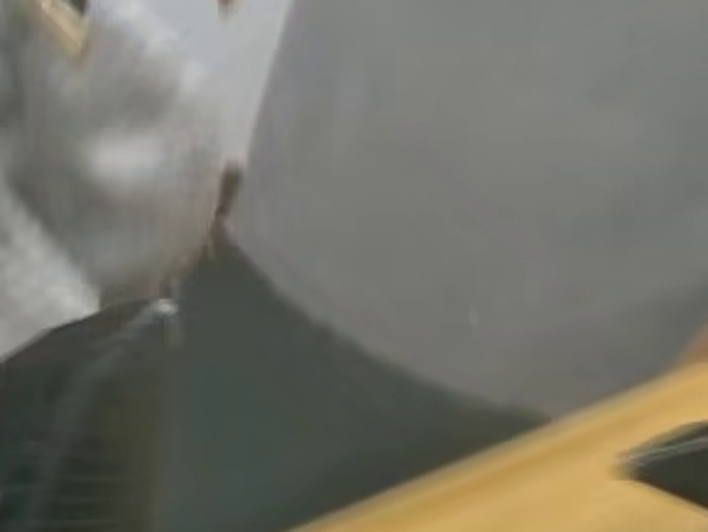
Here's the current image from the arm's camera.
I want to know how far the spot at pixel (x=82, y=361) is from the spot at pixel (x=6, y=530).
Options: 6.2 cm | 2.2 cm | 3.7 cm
2.2 cm
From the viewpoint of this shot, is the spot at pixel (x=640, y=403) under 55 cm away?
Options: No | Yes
Yes
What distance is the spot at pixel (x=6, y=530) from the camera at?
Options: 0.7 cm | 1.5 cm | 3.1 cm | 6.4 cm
6.4 cm
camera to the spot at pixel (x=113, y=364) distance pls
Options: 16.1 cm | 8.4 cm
8.4 cm
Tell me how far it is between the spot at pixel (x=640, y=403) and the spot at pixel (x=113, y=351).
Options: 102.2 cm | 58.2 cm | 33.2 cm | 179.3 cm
33.2 cm
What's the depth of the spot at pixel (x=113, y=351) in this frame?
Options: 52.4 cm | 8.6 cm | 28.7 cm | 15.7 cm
8.6 cm
